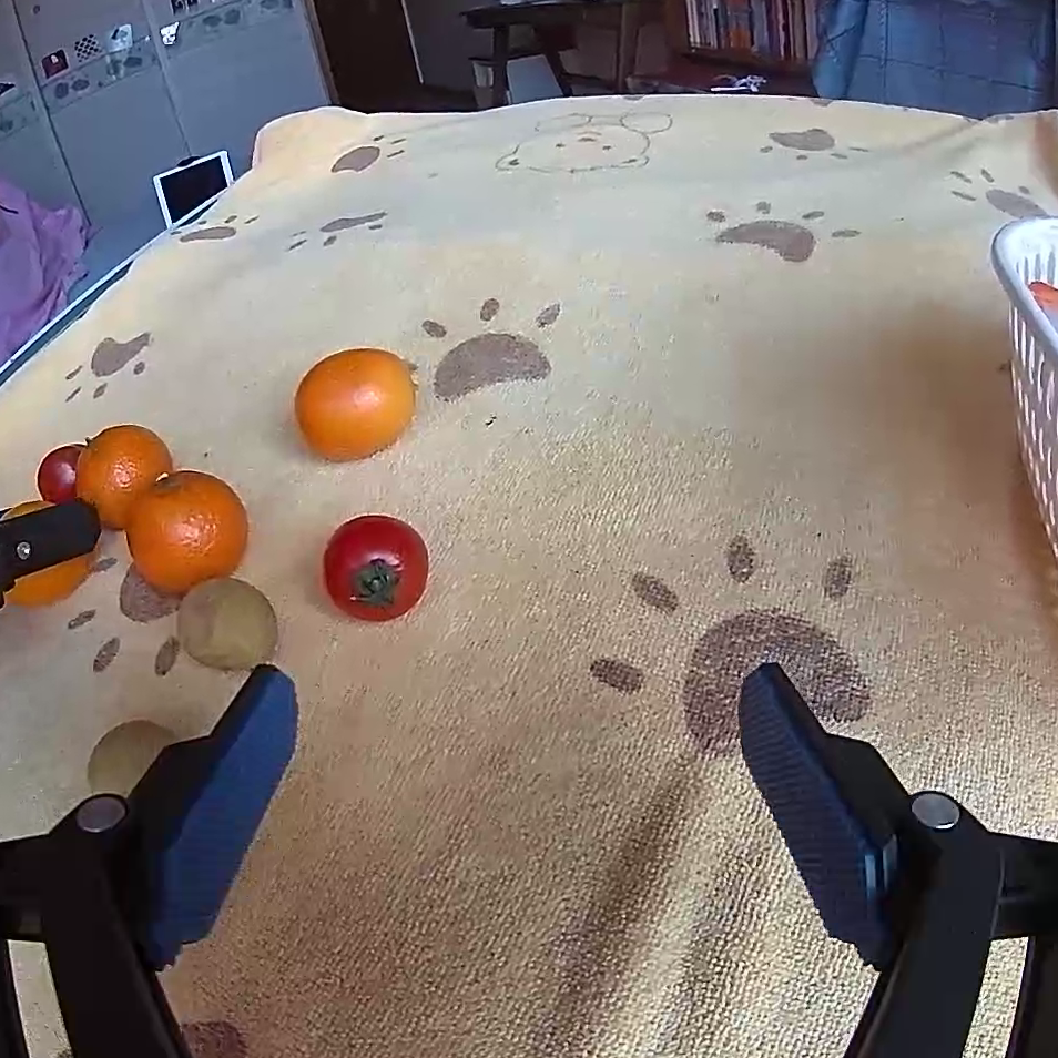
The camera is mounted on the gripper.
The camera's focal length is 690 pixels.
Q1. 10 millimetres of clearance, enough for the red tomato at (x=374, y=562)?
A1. no

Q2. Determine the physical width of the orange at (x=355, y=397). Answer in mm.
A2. I'd put it at 41 millimetres.

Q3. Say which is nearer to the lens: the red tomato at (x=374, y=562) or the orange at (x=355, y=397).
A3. The nearer one is the red tomato.

